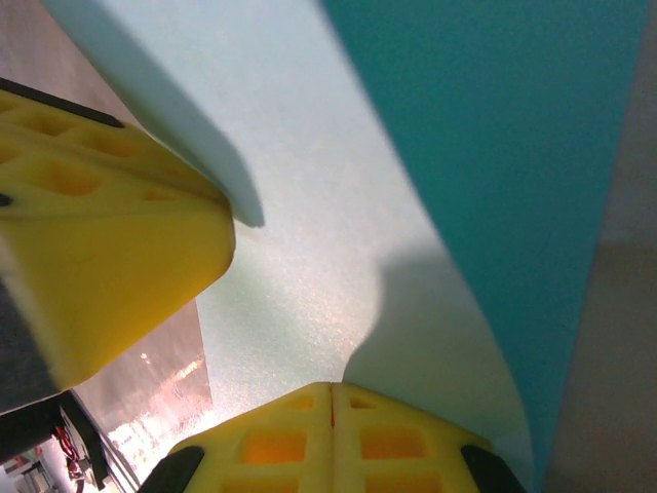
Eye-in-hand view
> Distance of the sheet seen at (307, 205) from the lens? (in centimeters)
Approximately 8.0 cm.
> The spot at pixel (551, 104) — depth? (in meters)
About 0.047 m from the camera.
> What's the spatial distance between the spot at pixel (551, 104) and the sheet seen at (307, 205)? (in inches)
~1.8 in
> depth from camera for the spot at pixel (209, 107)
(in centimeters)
That's 9.2 cm.
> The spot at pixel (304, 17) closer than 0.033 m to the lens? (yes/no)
no
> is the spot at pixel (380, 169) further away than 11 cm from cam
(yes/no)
no
